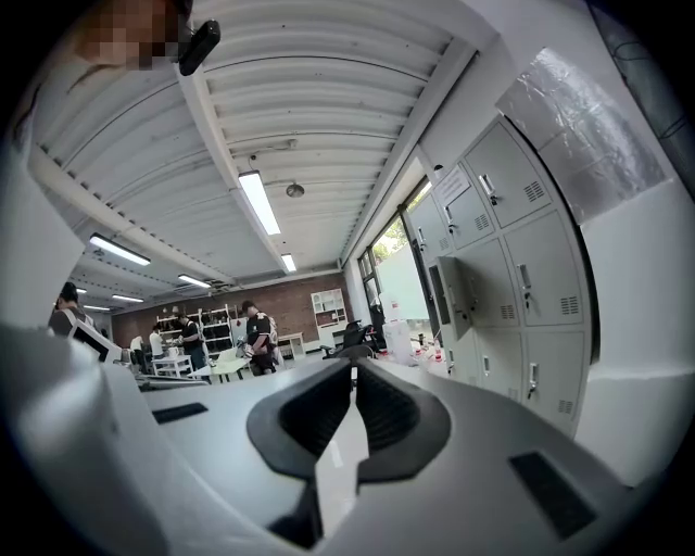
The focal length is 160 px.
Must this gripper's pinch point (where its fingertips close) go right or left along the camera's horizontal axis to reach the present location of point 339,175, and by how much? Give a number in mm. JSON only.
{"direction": "left", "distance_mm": 144}

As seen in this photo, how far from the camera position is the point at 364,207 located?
9.069 ft

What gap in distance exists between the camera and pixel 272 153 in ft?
4.46

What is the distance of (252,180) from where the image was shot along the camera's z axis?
125.6cm

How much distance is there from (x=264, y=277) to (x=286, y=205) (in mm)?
3223

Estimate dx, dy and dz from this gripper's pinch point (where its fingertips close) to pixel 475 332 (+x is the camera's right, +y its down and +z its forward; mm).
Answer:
(720, 248, 680)

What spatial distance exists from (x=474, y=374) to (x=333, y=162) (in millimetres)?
2390

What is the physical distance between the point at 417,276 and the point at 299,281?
366.8 cm

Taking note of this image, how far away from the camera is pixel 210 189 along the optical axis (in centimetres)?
147.7

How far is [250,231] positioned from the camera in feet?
8.65

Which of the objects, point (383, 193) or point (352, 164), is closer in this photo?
point (352, 164)

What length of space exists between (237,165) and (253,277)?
4.02 metres

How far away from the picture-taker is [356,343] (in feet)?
7.88

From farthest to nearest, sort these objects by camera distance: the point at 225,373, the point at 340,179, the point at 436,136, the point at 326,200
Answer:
the point at 326,200 → the point at 340,179 → the point at 225,373 → the point at 436,136

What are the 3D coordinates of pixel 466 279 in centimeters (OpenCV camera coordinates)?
(65.1, -0.5, 81.3)

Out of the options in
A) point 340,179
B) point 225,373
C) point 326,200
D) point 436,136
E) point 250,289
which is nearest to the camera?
point 436,136

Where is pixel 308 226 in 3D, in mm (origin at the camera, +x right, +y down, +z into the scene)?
(-806, -1042, 3012)

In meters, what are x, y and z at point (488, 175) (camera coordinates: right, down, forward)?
(0.634, -0.487, 0.547)

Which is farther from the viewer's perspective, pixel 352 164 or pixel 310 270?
pixel 310 270

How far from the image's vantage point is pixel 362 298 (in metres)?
4.58

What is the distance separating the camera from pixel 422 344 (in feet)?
6.82

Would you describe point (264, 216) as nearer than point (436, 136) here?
No

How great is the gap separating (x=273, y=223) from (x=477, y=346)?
246.2 centimetres

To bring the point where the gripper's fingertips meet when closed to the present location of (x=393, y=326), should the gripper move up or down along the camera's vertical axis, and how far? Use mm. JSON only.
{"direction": "down", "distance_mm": 597}

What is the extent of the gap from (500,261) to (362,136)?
5.750ft

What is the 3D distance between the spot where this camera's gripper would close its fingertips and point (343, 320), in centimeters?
487.5

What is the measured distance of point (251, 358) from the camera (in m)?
2.01
